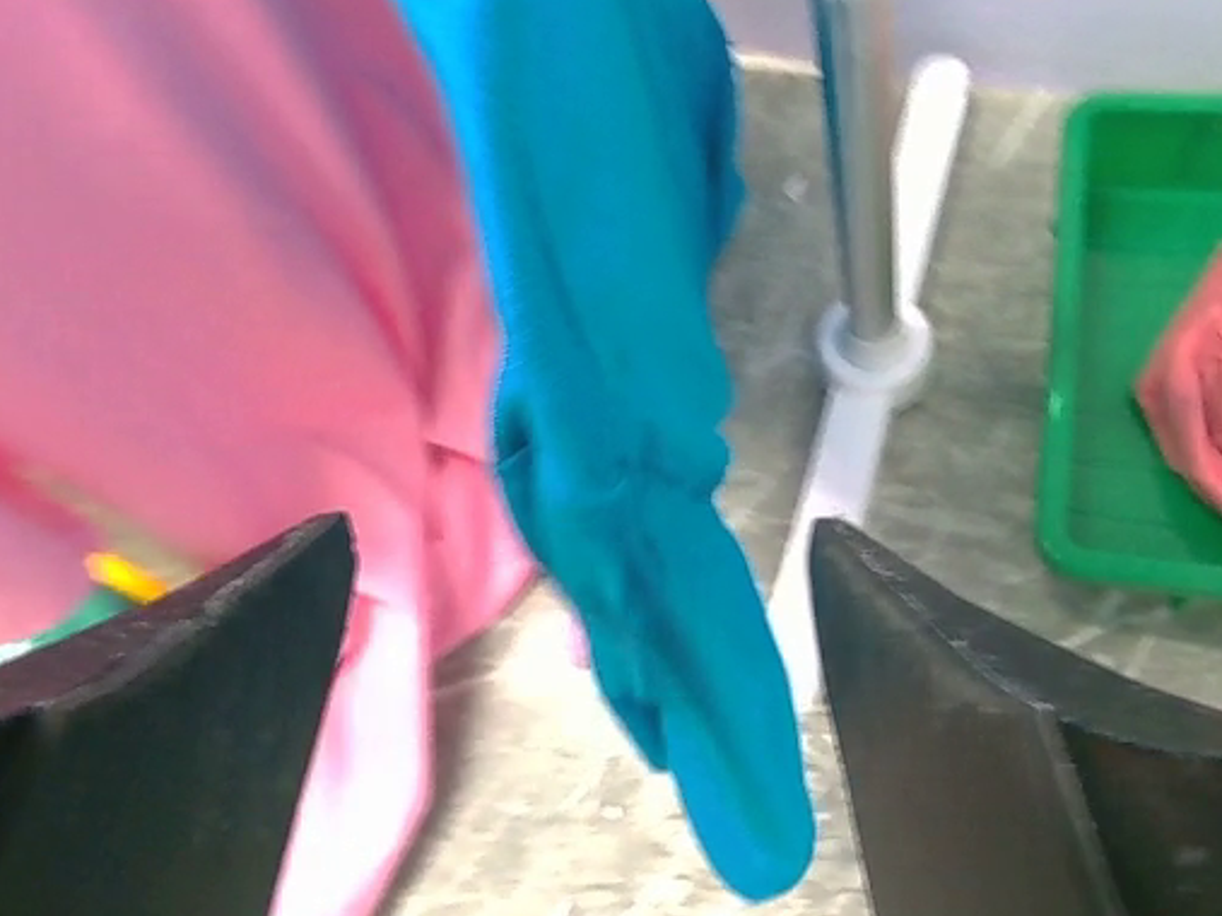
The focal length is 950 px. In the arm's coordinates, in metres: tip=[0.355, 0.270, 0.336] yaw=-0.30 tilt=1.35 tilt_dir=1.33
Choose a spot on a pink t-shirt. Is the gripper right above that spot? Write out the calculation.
Pink t-shirt: at (112, 210)
Spot straight below the gripper: (794, 771)
Offset right in the picture ≈ -0.217 m
Offset up in the picture ≈ 0.182 m
Picture right, in the arm's axes = (cos(yaw), sin(yaw)) = (cos(-0.30), sin(-0.30)) = (0.955, -0.296)
Picture up, in the arm's axes = (-sin(yaw), cos(yaw)) = (0.296, 0.955)
Move = offset right · picture right + offset up · picture up = -0.217 · (0.955, -0.296) + 0.182 · (0.296, 0.955) = (-0.153, 0.238) m
New position = tip + move = (0.355, 0.270) + (-0.153, 0.238) = (0.202, 0.508) m
Length of the move = √((-0.153)² + 0.238²) = 0.283 m
Lined up (within 0.02 m)? 0.283 ≥ 0.02, so no
